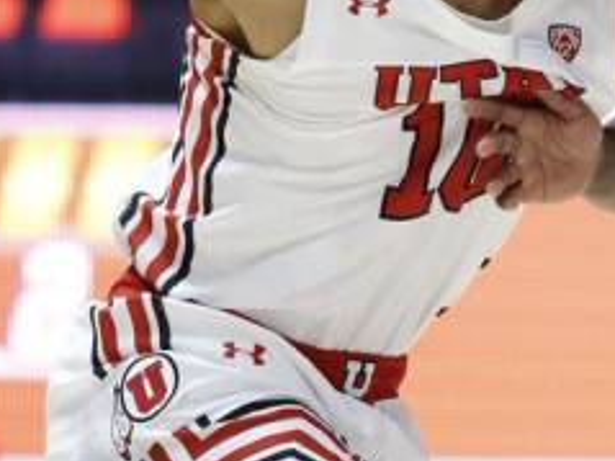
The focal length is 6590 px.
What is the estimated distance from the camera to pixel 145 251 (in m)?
8.89

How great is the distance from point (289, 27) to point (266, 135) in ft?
0.74

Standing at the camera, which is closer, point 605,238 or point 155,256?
point 155,256

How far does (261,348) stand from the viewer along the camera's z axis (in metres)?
8.64

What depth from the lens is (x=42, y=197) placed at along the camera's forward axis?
14.1 meters

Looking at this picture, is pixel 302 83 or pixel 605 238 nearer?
pixel 302 83

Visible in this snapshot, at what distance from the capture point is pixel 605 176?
9.47 meters

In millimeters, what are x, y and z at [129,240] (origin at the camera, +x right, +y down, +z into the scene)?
(-242, 14, 9010)

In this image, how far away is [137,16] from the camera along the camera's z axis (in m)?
14.2

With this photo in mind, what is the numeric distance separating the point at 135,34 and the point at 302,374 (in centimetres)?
550

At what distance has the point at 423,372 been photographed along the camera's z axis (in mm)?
14320

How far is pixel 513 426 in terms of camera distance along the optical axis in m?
14.3

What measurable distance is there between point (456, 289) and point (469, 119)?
0.44m

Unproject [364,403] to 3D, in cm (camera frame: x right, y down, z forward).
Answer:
(8, 23, 892)

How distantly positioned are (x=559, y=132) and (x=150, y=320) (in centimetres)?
61

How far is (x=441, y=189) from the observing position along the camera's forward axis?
28.8 feet

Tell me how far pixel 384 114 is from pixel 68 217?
5520mm

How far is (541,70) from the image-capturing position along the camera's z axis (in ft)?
28.7

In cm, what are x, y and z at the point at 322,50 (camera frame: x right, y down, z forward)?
(2, -23, 848)

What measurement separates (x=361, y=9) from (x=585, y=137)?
1.75 ft
